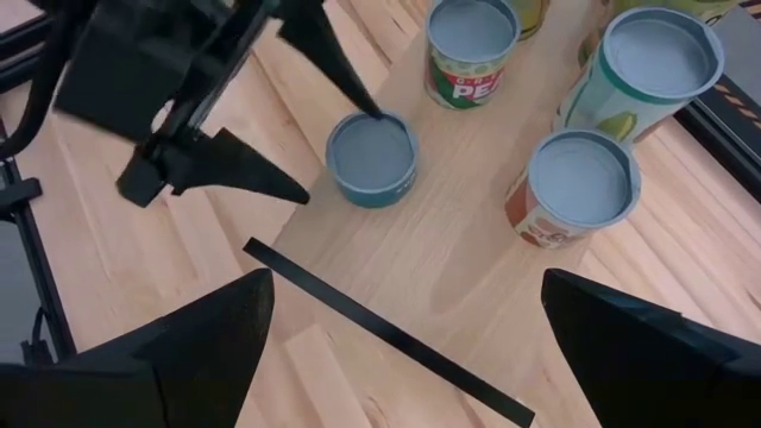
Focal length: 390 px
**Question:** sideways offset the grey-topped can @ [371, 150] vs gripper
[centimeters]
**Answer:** Should be 1.5 cm to the left.

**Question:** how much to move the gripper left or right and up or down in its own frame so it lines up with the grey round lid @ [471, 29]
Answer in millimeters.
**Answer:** The in-plane displacement from the gripper axis to the grey round lid @ [471, 29] amounts to 56 mm to the right and 85 mm up.

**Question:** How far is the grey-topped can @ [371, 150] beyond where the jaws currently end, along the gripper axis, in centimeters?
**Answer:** Close to 17.7 cm.

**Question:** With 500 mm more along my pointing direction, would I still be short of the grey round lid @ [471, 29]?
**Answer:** Nope

